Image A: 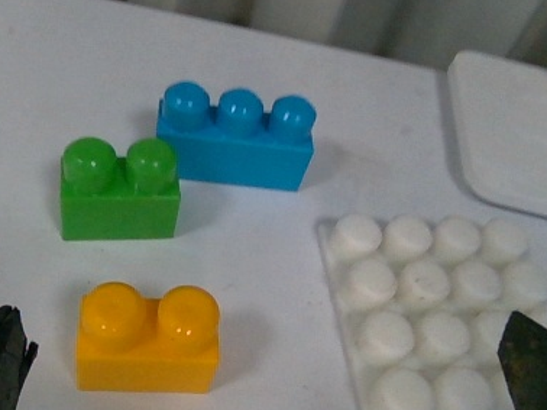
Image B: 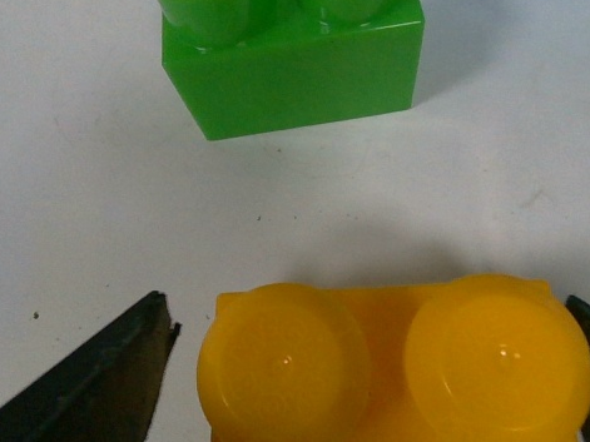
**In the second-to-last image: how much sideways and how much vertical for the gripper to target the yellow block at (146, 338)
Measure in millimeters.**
left: 34 millimeters, down: 102 millimeters

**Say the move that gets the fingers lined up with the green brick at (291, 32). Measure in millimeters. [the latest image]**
left: 15 millimeters, up: 47 millimeters

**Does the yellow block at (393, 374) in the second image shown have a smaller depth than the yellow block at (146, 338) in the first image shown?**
yes

